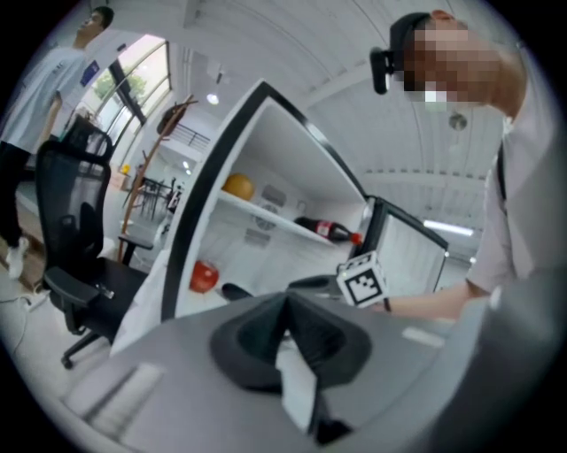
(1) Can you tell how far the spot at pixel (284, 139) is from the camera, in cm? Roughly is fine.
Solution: 24
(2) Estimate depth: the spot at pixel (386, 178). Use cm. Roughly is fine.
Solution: 217
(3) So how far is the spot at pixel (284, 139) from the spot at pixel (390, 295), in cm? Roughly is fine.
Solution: 52
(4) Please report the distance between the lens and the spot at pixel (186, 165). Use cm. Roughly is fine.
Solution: 285
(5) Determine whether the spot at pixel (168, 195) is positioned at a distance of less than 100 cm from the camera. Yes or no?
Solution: No
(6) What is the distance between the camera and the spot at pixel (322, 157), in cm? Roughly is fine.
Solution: 26
